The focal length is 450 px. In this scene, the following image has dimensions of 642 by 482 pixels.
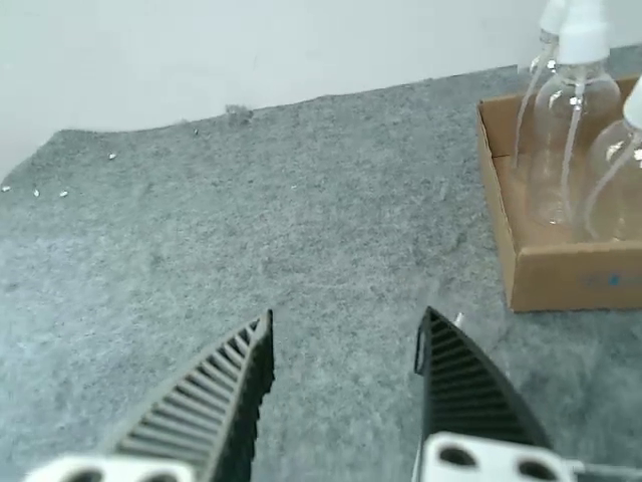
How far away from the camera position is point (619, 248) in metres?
0.214

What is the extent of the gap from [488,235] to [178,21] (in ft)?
1.276

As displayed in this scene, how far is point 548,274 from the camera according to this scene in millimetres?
231

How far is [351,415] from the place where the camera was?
0.239 m

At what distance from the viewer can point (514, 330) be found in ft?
0.786

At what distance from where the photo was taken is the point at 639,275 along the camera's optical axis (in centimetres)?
22.2

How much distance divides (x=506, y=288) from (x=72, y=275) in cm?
31.7

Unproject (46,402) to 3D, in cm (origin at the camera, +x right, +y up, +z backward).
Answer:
(-17.7, -10.2, -29.6)

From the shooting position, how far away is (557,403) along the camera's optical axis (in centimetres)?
21.3

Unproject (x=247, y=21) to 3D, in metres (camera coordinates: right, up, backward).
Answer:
(-0.073, 0.229, -0.466)

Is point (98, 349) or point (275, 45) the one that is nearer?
point (98, 349)

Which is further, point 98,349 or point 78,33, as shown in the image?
point 78,33

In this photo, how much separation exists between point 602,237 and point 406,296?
0.116 metres

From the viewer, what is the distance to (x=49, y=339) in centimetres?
32.7

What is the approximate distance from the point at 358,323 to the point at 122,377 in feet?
0.517

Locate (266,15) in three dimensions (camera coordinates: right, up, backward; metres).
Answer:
(-0.053, 0.232, -0.461)

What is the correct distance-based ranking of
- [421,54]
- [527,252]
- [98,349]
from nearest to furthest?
[527,252] → [98,349] → [421,54]

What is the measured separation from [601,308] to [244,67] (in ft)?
1.339

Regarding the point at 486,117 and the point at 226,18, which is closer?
the point at 486,117

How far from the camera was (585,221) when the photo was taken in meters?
0.256

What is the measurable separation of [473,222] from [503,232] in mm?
36

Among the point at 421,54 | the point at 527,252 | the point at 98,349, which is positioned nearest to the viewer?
the point at 527,252

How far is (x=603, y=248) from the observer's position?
0.707ft
